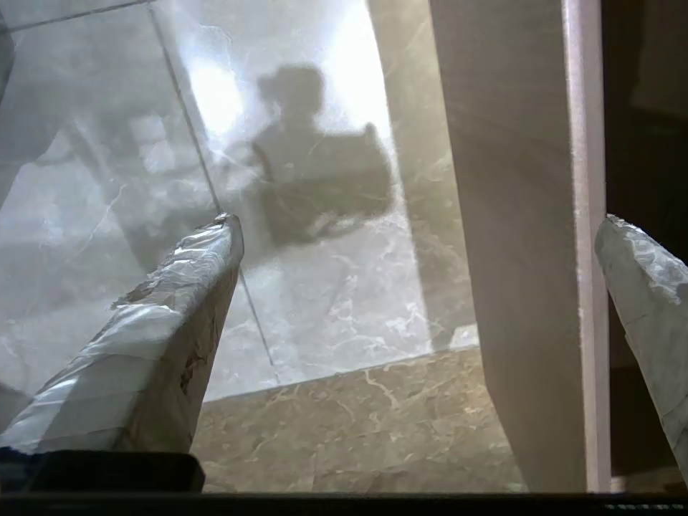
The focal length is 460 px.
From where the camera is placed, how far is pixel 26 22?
59.5cm

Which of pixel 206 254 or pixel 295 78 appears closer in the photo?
pixel 206 254

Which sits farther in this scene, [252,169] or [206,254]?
[252,169]

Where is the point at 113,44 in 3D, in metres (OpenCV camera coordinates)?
(-0.284, -0.265, 0.600)

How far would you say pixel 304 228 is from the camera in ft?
2.243

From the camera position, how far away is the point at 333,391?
2.401 ft

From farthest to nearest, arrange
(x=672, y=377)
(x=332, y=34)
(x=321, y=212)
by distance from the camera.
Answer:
(x=321, y=212) > (x=332, y=34) > (x=672, y=377)

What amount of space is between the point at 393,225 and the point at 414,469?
32.8 centimetres

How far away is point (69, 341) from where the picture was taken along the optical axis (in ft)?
2.450

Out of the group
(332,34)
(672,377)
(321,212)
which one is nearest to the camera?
(672,377)

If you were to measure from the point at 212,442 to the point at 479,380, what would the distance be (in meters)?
0.404

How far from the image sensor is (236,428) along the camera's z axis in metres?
0.716

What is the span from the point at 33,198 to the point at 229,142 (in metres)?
0.282

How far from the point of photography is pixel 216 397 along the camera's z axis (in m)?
0.799

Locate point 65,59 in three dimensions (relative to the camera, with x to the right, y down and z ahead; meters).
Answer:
(-0.346, -0.248, 0.608)

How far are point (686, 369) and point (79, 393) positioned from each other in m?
0.100

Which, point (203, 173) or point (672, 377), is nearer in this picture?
point (672, 377)

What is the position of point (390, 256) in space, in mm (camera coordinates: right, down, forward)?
(71, -2, 699)

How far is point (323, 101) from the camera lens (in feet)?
2.033

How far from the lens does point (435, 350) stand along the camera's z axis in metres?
0.757

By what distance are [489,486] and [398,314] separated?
0.952 feet

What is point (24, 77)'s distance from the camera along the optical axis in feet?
2.023

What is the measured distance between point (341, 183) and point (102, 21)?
350 mm
